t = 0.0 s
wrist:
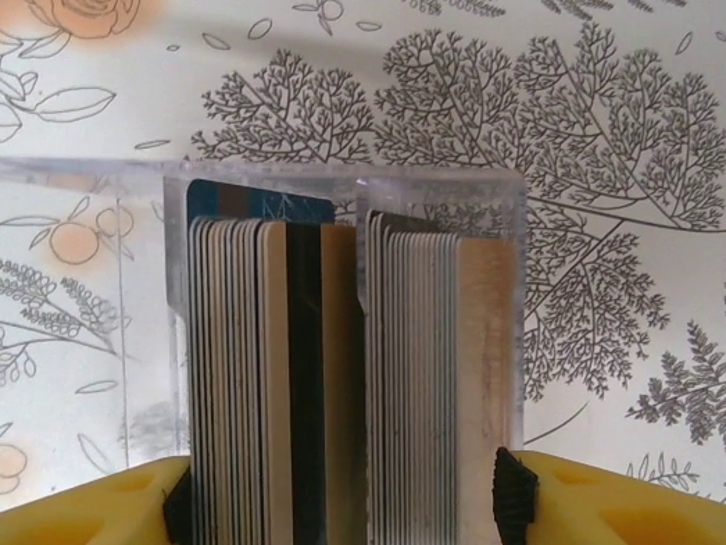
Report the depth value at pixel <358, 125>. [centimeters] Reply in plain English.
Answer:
The z-distance from the camera to pixel <358, 125> is 14.9 cm.
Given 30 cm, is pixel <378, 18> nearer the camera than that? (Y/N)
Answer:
Y
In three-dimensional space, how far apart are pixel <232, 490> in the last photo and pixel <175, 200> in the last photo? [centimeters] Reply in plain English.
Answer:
In the real scene, pixel <232, 490> in the last photo and pixel <175, 200> in the last photo are separated by 8.7 cm, point to point.
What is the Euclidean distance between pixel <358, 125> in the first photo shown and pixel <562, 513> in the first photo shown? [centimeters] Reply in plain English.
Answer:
The Euclidean distance from pixel <358, 125> in the first photo shown to pixel <562, 513> in the first photo shown measures 11.0 cm.
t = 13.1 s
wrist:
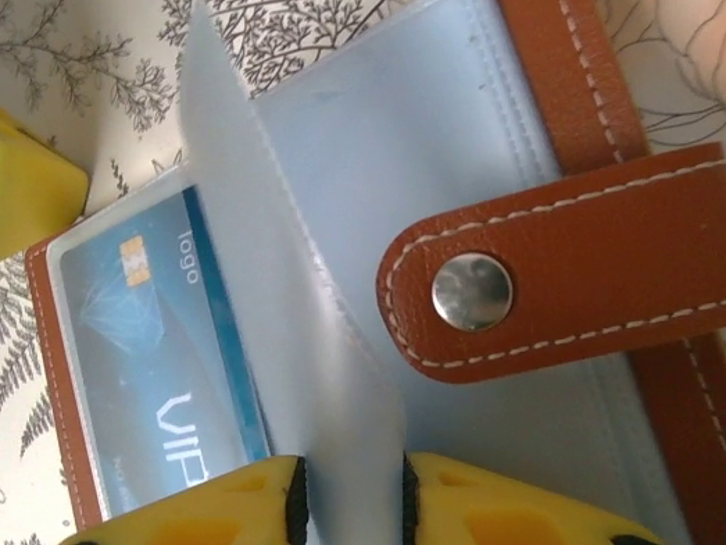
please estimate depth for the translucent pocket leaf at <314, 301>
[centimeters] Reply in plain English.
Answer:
The camera sees the translucent pocket leaf at <314, 301> at a depth of 9.8 cm.
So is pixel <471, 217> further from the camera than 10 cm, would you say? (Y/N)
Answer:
N
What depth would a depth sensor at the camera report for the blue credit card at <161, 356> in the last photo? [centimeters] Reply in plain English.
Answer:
The camera sees the blue credit card at <161, 356> in the last photo at a depth of 12.3 cm.
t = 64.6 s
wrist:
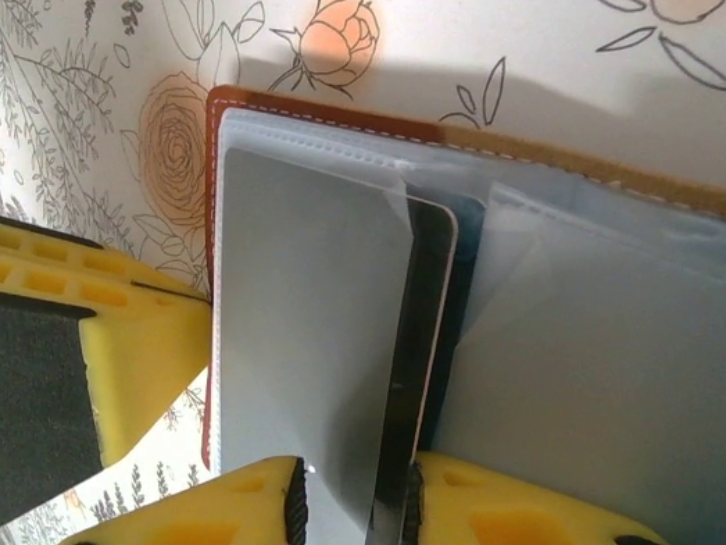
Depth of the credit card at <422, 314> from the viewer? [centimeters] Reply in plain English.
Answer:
In this image, the depth of the credit card at <422, 314> is roughly 8.9 cm.
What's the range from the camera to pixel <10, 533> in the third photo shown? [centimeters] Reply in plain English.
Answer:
Pixel <10, 533> in the third photo shown lies at roughly 29.7 cm from the camera.
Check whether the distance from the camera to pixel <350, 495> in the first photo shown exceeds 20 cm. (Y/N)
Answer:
N
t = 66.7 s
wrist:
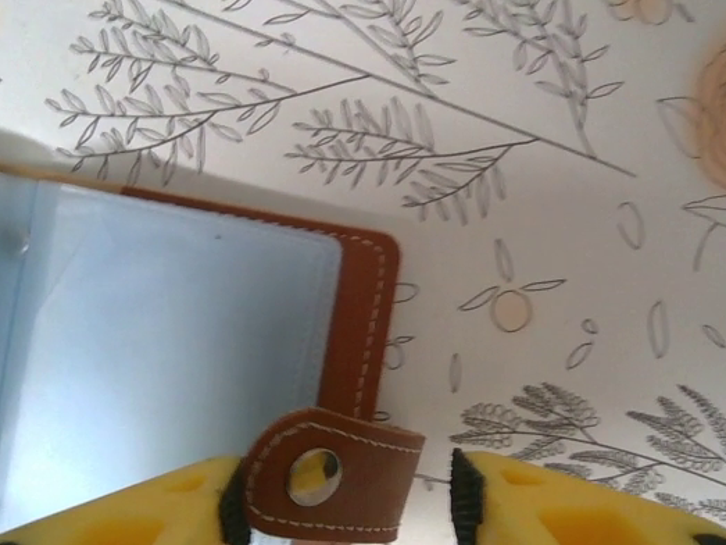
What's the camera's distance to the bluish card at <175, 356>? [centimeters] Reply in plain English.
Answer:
The bluish card at <175, 356> appears at a camera distance of 10.6 cm.
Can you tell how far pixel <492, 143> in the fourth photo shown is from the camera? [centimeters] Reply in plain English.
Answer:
The camera is separated from pixel <492, 143> in the fourth photo shown by 12.1 cm.
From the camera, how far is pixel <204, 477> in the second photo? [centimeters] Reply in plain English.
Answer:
The camera sees pixel <204, 477> in the second photo at a depth of 11.8 cm.
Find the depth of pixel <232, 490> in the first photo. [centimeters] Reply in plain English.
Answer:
Pixel <232, 490> in the first photo lies at roughly 7.7 cm from the camera.
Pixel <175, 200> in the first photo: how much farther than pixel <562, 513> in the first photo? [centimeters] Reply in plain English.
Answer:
Pixel <175, 200> in the first photo is farther from the camera than pixel <562, 513> in the first photo by 7.3 cm.
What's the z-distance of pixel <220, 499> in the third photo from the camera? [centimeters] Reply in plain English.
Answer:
The estimated depth of pixel <220, 499> in the third photo from the camera is 7.2 cm.
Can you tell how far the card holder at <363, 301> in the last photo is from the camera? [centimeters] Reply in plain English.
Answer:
Measured from the camera, the card holder at <363, 301> in the last photo is 11.2 cm away.
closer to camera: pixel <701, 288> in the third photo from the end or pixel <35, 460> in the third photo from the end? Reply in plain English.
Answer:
Pixel <701, 288> in the third photo from the end and pixel <35, 460> in the third photo from the end differ in depth, and the closer of them is pixel <701, 288> in the third photo from the end.
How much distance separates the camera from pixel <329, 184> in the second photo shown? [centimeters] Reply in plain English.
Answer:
The photo places pixel <329, 184> in the second photo shown at a depth of 9.6 cm.
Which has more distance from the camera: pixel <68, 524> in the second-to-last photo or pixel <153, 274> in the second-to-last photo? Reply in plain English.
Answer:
Between pixel <153, 274> in the second-to-last photo and pixel <68, 524> in the second-to-last photo, the more distant from the lens is pixel <68, 524> in the second-to-last photo.
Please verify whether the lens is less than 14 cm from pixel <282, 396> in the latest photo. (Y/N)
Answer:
Y
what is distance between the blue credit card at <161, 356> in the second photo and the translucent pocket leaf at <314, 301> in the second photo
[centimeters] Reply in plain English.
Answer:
Measured in 3D, the distance from the blue credit card at <161, 356> in the second photo to the translucent pocket leaf at <314, 301> in the second photo is 4.7 cm.
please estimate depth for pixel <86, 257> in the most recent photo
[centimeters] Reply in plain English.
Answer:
Measured from the camera, pixel <86, 257> in the most recent photo is 10.4 cm away.
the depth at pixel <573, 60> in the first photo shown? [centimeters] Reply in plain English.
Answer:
Along the camera's viewing axis, pixel <573, 60> in the first photo shown is 15.6 cm out.
